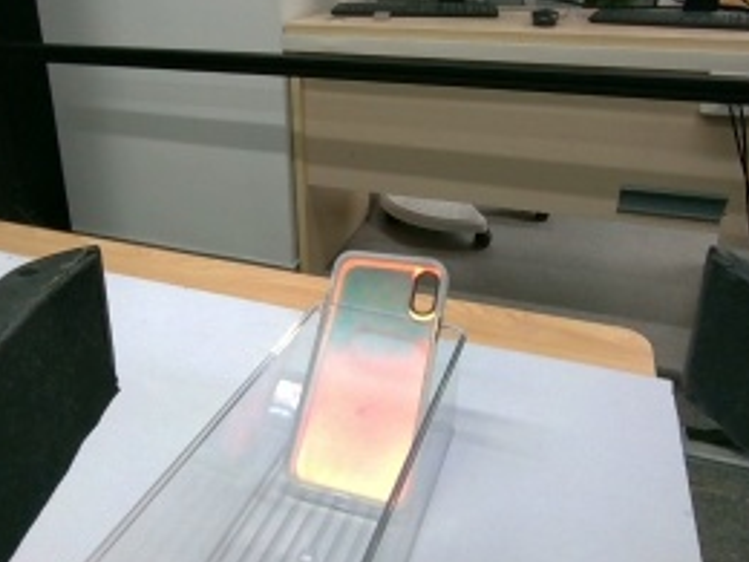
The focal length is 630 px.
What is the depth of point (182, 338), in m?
0.502
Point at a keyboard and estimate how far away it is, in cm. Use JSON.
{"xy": [612, 15], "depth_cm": 146.9}
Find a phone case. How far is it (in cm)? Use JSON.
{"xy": [370, 370], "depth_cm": 37.4}
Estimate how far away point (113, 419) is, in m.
0.413
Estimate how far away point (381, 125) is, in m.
1.569
